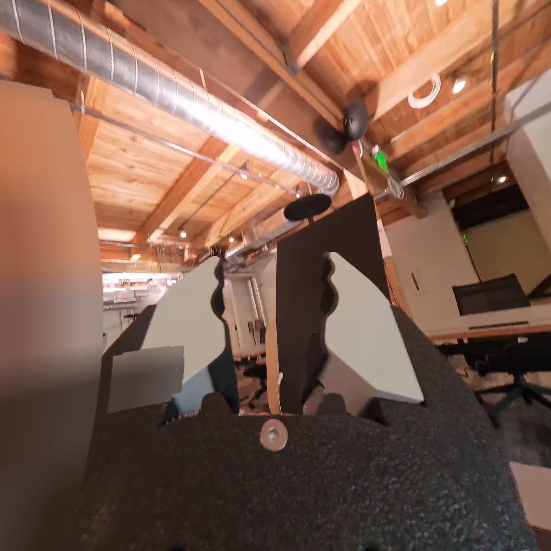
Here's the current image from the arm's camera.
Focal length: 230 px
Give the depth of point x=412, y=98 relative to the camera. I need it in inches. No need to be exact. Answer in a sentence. From where the picture was taken, point x=412, y=98 is about 103 inches away.
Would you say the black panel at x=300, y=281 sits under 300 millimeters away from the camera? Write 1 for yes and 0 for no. 0
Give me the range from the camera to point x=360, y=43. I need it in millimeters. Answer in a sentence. The z-distance from the camera to point x=360, y=43 is 2276 millimeters.
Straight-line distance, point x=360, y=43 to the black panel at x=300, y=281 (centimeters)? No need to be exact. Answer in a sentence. The straight-line distance between point x=360, y=43 and the black panel at x=300, y=281 is 297 centimeters.
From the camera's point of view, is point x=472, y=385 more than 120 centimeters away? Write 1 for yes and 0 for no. 1
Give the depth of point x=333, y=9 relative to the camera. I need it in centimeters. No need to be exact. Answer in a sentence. The distance between the lens and point x=333, y=9 is 178 centimeters.
